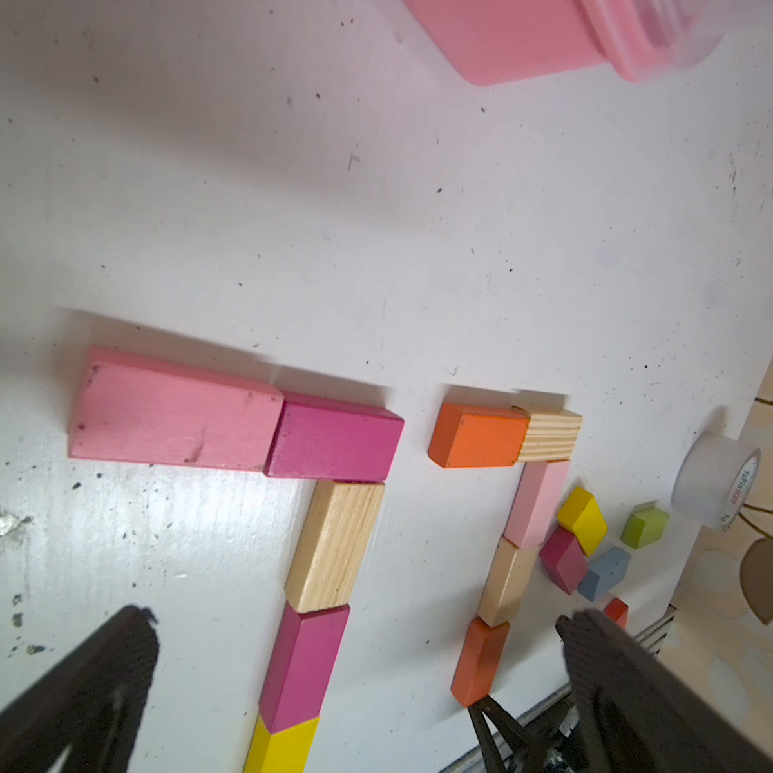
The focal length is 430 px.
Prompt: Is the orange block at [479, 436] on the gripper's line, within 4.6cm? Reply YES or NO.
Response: NO

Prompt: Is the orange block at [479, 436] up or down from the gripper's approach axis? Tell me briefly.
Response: The gripper should go down.

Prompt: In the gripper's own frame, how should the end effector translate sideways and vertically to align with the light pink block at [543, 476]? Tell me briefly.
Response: The gripper should go 11.7cm right and 8.7cm down.

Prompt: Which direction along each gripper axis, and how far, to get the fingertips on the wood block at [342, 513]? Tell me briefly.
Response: It's 1.0cm left, 4.4cm down and 8.3cm forward in the gripper's frame.

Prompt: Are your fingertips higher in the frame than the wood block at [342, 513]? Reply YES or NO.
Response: NO.

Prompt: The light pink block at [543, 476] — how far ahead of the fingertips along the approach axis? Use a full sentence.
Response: Moving straight along its axis, the tool tip reaches the level of the light pink block at [543, 476] after 16.3cm.

